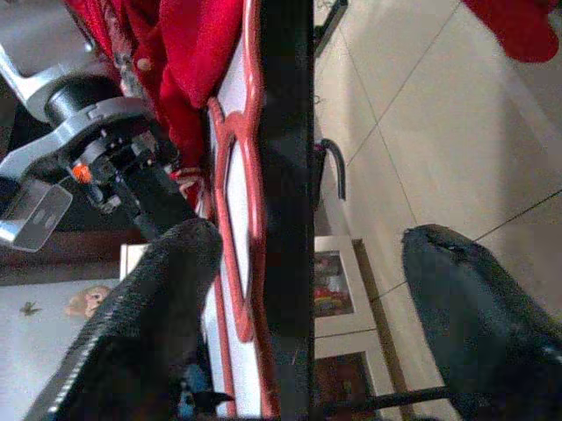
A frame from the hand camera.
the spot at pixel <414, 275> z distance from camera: 0.095 meters
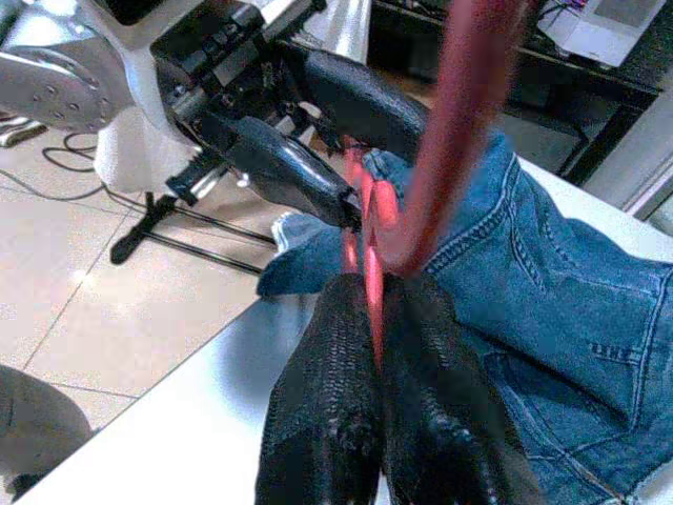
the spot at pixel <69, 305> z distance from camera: 1.014 meters
